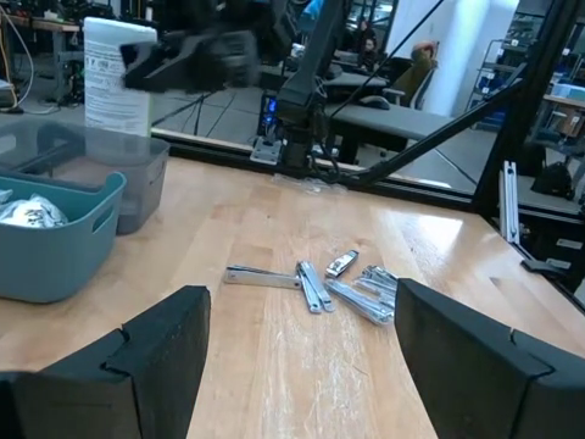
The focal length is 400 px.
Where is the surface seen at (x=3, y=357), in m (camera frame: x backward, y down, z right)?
(-0.258, 0.096, -0.202)

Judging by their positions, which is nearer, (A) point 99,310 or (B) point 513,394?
(B) point 513,394

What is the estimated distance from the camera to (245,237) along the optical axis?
491 millimetres

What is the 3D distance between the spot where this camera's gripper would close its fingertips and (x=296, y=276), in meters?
0.325

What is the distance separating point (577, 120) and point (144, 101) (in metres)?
4.443

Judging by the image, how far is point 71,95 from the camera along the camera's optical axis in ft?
12.416

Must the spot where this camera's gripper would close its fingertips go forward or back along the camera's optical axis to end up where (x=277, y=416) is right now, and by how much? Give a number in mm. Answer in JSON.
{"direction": "forward", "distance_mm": 155}

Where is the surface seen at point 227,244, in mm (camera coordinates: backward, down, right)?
(-466, 30, -78)

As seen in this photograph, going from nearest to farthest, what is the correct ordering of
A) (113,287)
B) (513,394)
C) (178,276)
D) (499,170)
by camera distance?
1. (513,394)
2. (113,287)
3. (178,276)
4. (499,170)

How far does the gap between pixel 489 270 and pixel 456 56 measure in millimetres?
4583

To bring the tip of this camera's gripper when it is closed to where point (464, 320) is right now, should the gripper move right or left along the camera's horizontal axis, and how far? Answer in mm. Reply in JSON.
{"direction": "right", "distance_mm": 32}

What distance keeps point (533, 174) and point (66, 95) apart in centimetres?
449.3

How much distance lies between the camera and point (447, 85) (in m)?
4.547

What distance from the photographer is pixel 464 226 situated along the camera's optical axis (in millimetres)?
679

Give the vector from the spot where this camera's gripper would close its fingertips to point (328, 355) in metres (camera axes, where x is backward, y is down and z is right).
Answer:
(-0.220, 0.093, 0.027)

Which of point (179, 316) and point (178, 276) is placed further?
point (178, 276)

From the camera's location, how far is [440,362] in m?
0.084

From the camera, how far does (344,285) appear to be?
1.377 feet

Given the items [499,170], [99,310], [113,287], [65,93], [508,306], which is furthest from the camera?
[65,93]

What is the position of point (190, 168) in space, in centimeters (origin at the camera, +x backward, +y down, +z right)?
(-67.9, -8.8, -17.9)

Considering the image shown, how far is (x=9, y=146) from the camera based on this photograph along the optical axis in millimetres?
451

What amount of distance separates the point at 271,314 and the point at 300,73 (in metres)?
0.469

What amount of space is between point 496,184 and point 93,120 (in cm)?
69.1

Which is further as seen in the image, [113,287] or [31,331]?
[113,287]

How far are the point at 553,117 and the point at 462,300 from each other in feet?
14.523

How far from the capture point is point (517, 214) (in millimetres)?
681

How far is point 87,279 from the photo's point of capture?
1.095 ft
